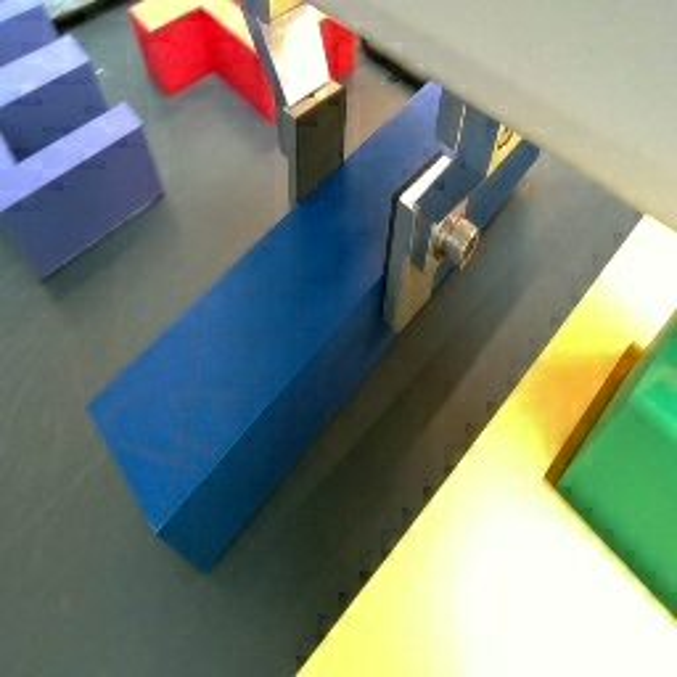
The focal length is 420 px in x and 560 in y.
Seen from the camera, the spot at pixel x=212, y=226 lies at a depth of 8.0 inches.
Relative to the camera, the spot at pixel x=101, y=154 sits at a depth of 7.3 inches.
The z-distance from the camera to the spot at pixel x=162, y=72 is 9.7 inches.
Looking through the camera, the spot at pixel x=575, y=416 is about 3.7 inches away.
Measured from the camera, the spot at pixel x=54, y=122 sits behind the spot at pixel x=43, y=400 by 2.3 inches.
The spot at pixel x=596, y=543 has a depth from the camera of 3.2 inches.
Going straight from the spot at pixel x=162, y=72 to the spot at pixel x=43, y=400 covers 6.4 inches.
